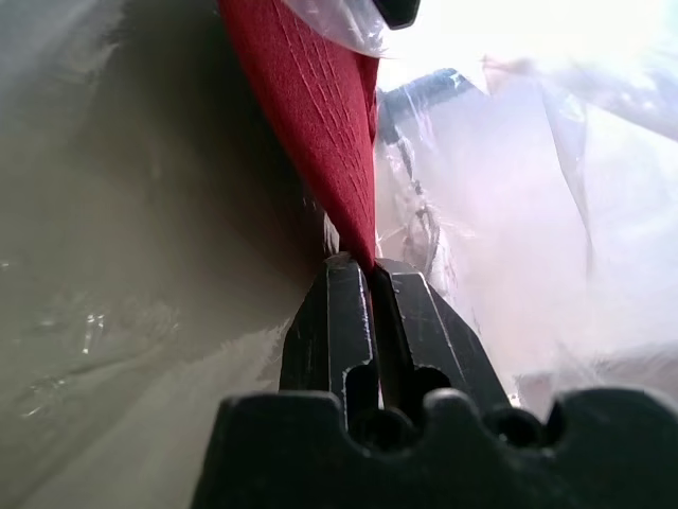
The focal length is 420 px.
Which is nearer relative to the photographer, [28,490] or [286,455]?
[286,455]

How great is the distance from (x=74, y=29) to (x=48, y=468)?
0.093 metres

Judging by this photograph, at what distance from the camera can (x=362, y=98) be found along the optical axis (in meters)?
0.128

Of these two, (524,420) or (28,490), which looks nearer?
(524,420)

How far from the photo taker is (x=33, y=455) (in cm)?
8.2

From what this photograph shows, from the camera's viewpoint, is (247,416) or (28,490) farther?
(28,490)

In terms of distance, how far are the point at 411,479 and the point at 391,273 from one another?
4.3cm

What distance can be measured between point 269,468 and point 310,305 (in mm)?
31

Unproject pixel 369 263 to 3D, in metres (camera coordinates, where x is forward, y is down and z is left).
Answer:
(0.096, 0.002, -0.008)

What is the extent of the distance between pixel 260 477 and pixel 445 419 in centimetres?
2.5

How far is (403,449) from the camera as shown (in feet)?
0.181

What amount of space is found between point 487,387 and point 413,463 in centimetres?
1.9

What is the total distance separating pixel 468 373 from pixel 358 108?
0.084 meters

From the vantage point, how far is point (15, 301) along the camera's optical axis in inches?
3.10

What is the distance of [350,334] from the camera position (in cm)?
6.8

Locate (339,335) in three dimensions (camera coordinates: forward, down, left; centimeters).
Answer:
(6.8, 1.3, -0.1)

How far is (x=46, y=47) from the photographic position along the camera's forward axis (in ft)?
0.280

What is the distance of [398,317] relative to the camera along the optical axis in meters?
0.072

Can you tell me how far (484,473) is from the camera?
48 millimetres

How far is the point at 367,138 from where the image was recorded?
120 mm

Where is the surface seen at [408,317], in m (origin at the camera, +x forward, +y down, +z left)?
(0.071, 0.011, -0.013)
